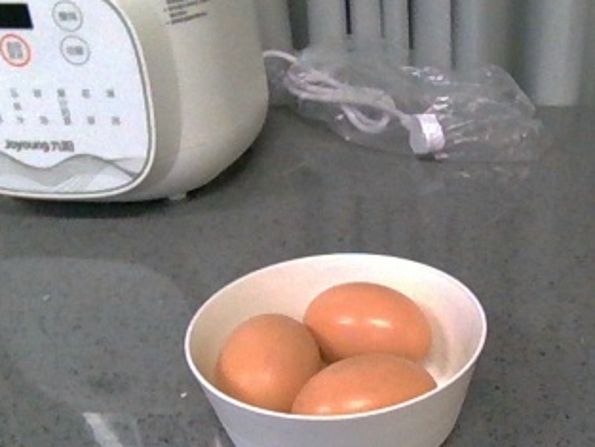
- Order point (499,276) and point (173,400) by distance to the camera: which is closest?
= point (173,400)
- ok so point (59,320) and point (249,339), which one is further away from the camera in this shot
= point (59,320)
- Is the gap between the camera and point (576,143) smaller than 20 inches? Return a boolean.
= false
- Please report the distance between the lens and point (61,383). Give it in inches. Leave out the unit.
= 14.2
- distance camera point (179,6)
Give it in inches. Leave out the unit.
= 18.8
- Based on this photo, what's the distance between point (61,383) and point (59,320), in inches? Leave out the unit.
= 2.3
